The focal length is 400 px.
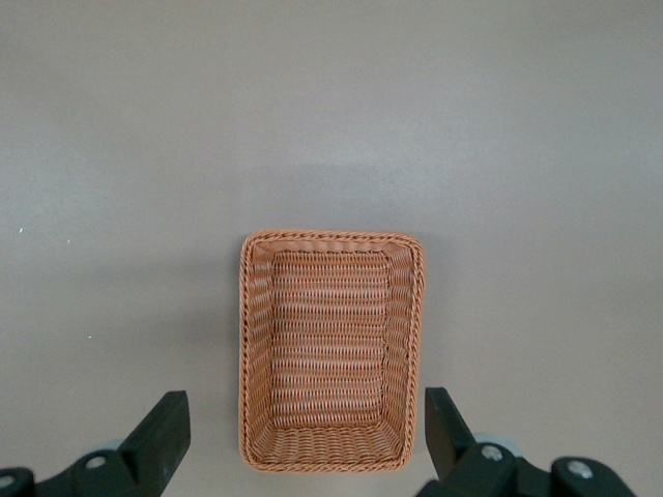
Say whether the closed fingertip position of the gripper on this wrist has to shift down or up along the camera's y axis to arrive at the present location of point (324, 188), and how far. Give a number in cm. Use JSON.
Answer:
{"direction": "up", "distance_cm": 14.8}

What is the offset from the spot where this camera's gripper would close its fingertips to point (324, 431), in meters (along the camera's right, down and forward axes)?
(-0.003, 0.216, 0.444)

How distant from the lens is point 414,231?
59.0 centimetres

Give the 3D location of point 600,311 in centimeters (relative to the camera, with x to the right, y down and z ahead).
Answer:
(40.9, 9.4, 61.1)

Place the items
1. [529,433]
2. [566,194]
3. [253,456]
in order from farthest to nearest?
[529,433], [566,194], [253,456]

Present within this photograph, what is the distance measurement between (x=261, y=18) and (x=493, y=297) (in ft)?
1.718

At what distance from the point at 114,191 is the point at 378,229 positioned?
384mm

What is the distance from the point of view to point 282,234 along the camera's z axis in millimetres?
533

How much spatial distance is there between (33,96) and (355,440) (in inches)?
26.46

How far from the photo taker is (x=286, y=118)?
22.32 inches

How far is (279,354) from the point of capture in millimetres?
597

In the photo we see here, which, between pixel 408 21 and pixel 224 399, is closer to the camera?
pixel 408 21

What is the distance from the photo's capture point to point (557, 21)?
1.849 feet

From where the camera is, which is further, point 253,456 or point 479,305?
point 479,305

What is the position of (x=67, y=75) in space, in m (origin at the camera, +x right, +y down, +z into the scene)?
(-0.370, -0.243, 0.551)

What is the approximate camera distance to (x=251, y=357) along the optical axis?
548mm

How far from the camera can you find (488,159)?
581 mm

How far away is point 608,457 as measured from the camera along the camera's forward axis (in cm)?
63.7

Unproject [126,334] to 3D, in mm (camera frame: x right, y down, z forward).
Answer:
(-308, 126, 593)

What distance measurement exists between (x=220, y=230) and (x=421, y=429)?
1.420ft

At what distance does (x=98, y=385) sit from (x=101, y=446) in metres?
0.097

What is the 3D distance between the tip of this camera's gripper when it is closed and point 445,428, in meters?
0.063

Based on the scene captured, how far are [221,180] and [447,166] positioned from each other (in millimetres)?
326

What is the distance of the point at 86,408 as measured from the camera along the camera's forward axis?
60.3 cm

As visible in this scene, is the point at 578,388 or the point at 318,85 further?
the point at 578,388

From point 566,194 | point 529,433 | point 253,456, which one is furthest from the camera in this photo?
point 529,433

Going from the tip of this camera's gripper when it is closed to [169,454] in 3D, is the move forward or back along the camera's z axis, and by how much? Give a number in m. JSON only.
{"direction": "back", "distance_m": 0.034}
